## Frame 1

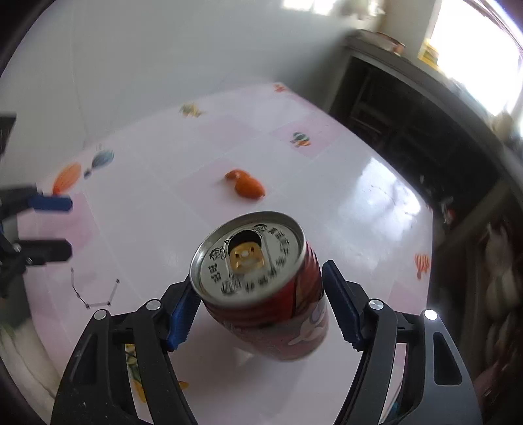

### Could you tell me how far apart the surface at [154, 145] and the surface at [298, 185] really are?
18cm

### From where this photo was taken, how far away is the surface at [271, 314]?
8cm

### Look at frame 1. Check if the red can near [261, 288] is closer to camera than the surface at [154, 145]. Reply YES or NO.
YES

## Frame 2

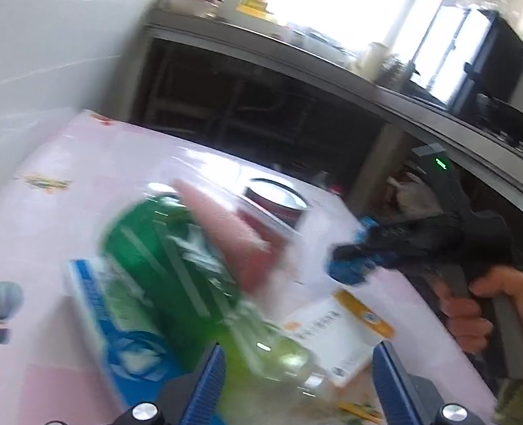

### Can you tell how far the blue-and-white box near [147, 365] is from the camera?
17cm

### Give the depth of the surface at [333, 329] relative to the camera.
26cm

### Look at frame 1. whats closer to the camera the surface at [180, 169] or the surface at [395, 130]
the surface at [180, 169]

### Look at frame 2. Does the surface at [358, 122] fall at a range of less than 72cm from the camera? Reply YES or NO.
NO

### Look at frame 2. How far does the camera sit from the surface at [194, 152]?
63cm

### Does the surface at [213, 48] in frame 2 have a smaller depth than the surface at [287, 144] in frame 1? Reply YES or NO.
NO

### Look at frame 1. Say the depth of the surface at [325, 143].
29cm

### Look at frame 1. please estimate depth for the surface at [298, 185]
22cm

